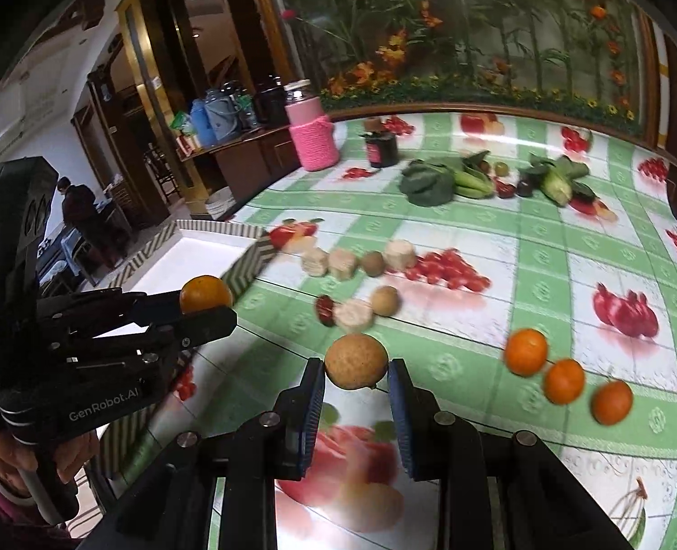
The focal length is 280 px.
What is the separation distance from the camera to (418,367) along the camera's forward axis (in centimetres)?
18.3

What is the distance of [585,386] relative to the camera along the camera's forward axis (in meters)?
0.13

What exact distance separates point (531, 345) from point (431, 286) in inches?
4.24

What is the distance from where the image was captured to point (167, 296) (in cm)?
15.6

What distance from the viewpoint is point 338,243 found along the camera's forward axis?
0.32 metres

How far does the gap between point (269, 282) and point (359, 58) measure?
51.11 inches

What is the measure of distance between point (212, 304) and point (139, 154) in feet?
13.14

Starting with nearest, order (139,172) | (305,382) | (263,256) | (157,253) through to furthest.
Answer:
(305,382), (263,256), (157,253), (139,172)

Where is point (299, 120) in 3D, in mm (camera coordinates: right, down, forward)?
(-77, -292, 467)

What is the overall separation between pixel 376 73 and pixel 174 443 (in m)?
1.43

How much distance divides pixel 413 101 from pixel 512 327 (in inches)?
49.02

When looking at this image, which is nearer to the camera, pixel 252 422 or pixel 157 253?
pixel 252 422

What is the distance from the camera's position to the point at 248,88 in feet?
4.30

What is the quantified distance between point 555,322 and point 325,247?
249mm

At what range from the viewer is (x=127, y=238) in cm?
307.9

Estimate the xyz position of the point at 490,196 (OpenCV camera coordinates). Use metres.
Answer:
(0.204, -0.110, 0.327)

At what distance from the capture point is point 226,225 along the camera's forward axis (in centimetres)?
34.9

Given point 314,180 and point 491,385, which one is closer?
point 491,385

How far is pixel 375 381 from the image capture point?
0.371 feet

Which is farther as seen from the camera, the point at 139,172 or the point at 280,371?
the point at 139,172

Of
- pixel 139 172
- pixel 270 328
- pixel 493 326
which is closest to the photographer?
pixel 493 326

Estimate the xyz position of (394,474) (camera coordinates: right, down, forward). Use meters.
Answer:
(0.032, 0.116, 0.131)

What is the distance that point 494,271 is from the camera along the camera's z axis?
229mm
